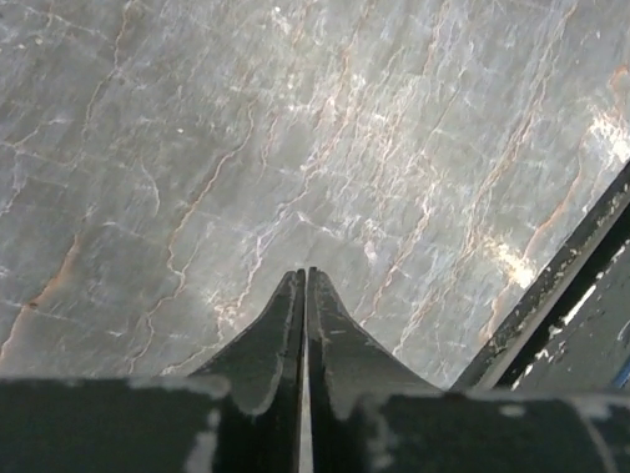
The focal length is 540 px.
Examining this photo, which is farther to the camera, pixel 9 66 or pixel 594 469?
pixel 9 66

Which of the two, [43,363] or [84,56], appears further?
[43,363]

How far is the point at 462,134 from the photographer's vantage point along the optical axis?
0.783ft

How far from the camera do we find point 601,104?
0.855 feet

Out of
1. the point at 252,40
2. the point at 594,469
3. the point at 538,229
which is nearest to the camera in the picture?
the point at 594,469

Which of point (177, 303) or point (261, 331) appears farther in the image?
point (177, 303)

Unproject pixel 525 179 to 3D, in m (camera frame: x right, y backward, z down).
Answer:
(0.101, -0.256, -0.028)

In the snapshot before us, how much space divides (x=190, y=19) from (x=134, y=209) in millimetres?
72

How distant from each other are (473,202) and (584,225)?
0.072 meters

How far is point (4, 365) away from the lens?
0.199 m

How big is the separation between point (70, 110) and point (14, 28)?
0.031m

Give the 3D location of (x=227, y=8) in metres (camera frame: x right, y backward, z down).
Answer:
(-0.032, -0.193, -0.084)

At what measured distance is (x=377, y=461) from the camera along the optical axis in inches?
1.25

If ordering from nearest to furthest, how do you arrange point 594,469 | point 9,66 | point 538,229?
point 594,469
point 9,66
point 538,229

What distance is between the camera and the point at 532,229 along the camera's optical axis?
0.265 metres

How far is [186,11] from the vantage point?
188 millimetres

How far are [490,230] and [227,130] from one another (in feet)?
0.439

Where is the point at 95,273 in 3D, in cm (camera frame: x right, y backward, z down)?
(-8.2, -20.1, 1.4)

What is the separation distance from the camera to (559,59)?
0.807 ft

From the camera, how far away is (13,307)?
0.195 metres

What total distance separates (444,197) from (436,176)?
0.011m

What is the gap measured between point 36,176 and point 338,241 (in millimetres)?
119

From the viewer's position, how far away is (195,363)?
0.733ft
